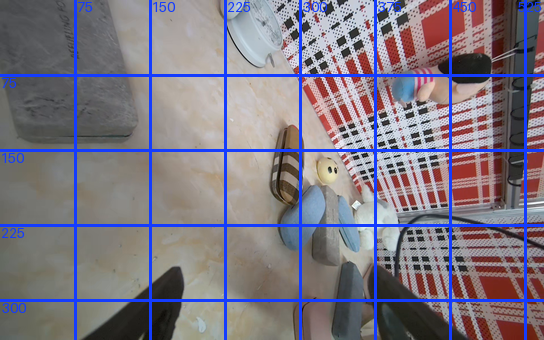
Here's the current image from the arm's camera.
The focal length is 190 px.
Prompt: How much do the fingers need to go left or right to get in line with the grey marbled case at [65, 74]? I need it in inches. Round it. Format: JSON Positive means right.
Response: {"right_in": -6}

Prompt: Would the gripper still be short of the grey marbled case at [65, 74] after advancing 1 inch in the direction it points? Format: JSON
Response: {"result": true}

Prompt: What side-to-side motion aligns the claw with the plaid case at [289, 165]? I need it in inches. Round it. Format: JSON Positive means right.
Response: {"right_in": 1}

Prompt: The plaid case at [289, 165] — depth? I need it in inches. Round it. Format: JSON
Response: {"result_in": 13}

